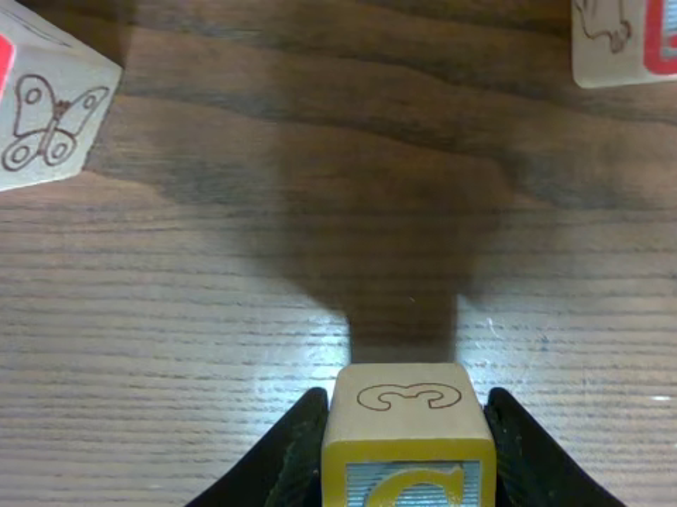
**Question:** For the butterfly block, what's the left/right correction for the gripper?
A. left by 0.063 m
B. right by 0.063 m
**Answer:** A.

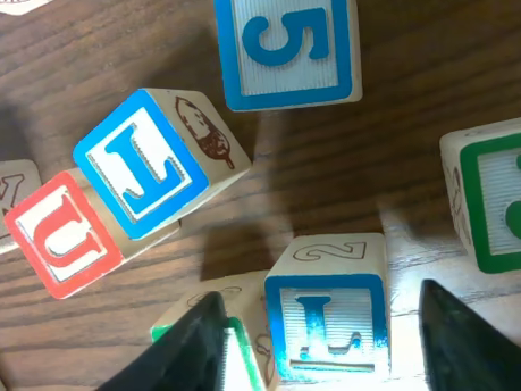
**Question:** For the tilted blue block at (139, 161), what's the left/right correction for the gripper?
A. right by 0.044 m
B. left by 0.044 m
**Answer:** B.

